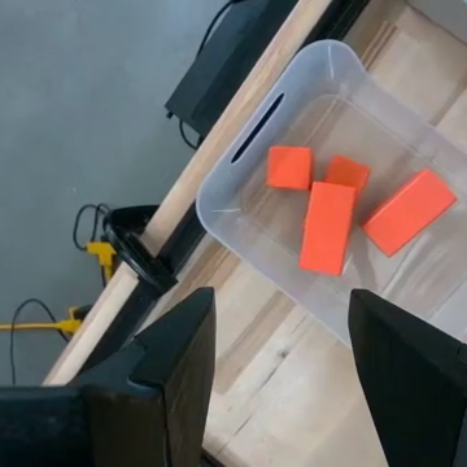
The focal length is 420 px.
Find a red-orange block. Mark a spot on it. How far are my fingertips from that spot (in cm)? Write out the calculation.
Where the fingertips would meet: at (294, 310), depth ≈ 11.0 cm
Red-orange block: at (424, 199), depth ≈ 28.4 cm
Forward = object depth - fingertip depth = 28.4 - 11.0 = 17.4 cm
Right of the fingertips ≈ 10.5 cm
Down from the fingertips ≈ -4.5 cm
Straight-line distance = sqrt(forward^2 + right^2 + down^2) = sqrt(17.4^2 + 10.5^2 + (-4.5)^2) = 20.8 cm
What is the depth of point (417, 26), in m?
0.302
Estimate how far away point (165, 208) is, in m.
0.350
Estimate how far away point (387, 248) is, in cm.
29.4
